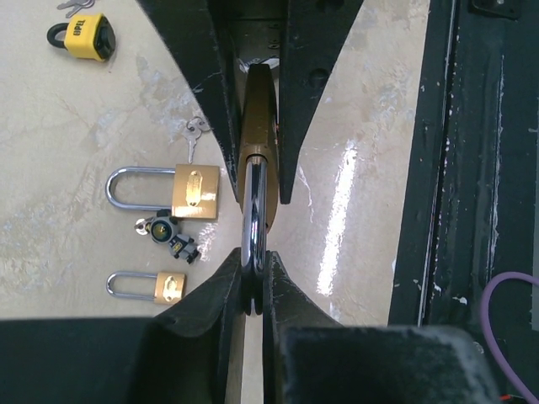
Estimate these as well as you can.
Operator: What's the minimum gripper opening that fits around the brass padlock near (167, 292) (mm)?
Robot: 25 mm
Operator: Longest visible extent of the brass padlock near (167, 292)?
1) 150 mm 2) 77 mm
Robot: 2
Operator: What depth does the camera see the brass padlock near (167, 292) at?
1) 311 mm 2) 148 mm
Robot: 1
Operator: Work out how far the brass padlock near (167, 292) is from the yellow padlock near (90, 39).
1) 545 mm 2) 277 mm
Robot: 2
